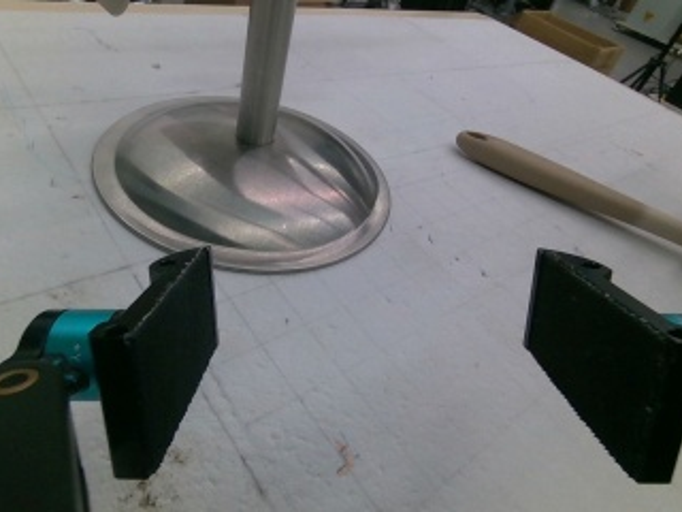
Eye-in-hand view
The camera sees the point at (x=527, y=86) at a depth of forty-six centimetres.
The estimated depth of the point at (x=414, y=80) from the camera is thirty-nine centimetres.
A string stretched from the point at (x=295, y=103) to the point at (x=414, y=80) would measure fourteen centimetres.
